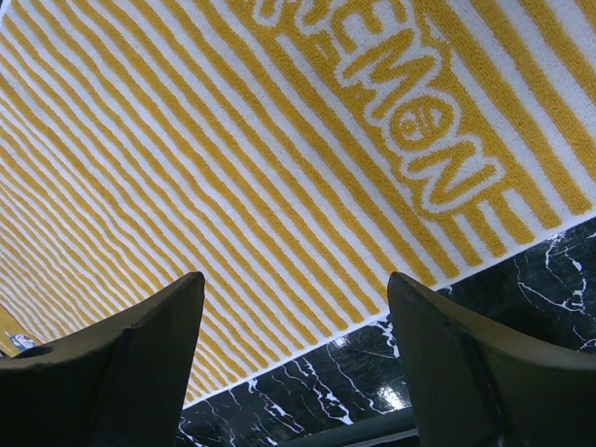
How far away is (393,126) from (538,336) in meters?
0.17

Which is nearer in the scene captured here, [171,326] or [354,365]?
[171,326]

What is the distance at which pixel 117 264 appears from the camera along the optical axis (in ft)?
1.17

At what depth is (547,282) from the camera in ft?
0.75

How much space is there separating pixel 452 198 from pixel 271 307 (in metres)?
0.17

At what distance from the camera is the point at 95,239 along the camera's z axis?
0.35m

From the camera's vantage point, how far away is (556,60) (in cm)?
18.0

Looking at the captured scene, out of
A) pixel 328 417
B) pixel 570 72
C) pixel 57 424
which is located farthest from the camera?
pixel 328 417

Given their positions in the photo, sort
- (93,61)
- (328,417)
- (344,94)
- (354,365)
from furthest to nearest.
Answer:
1. (328,417)
2. (354,365)
3. (93,61)
4. (344,94)

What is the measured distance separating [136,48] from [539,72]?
0.782 feet

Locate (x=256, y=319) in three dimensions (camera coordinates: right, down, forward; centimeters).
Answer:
(-3.6, 8.2, 32.3)

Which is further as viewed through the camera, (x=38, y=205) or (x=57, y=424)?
(x=38, y=205)

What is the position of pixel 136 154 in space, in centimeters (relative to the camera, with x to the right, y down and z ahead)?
(-12.3, -5.2, 29.1)

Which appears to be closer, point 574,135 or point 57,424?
point 57,424

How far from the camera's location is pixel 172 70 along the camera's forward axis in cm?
25.1

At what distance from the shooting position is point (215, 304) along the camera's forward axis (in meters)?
0.33

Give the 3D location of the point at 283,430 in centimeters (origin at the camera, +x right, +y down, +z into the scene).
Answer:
(-1.5, 21.3, 38.4)

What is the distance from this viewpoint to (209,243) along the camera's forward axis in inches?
11.99

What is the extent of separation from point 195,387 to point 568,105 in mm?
395

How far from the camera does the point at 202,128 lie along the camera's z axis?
0.858ft

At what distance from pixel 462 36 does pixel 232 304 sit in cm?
25.3

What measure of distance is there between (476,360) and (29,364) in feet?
0.27

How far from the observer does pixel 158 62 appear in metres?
0.25
